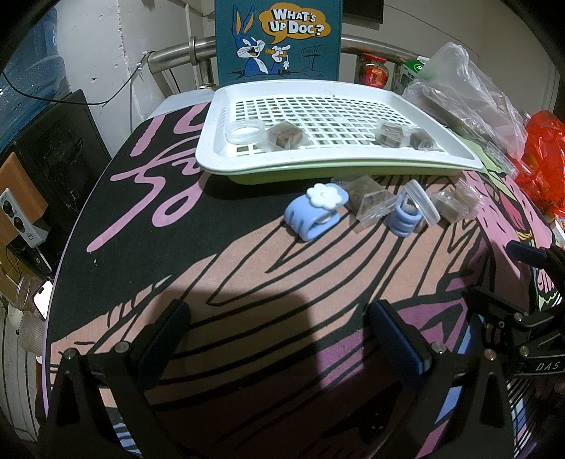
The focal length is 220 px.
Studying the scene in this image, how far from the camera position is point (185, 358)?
9.5 cm

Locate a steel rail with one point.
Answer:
(173, 53)

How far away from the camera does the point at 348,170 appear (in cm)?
15.6

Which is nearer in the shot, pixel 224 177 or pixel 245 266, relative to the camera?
pixel 245 266

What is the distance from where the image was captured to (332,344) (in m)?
0.101

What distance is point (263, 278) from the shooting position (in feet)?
0.412

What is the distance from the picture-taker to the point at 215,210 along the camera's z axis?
15.8 cm

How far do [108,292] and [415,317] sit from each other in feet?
0.665

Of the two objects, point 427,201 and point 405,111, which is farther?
point 405,111

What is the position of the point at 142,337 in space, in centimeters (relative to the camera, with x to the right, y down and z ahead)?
(-5.6, 4.0, 6.8)

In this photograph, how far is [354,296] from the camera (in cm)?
11.8

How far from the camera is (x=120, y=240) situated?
141 millimetres

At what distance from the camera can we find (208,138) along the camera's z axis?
0.522 feet

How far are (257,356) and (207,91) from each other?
0.510 meters

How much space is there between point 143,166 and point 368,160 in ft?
0.752

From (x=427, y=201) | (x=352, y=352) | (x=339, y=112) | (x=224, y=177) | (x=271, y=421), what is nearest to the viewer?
(x=271, y=421)

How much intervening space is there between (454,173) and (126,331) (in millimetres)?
325

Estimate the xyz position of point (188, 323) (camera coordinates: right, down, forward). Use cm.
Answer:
(-5.0, 4.7, 10.5)
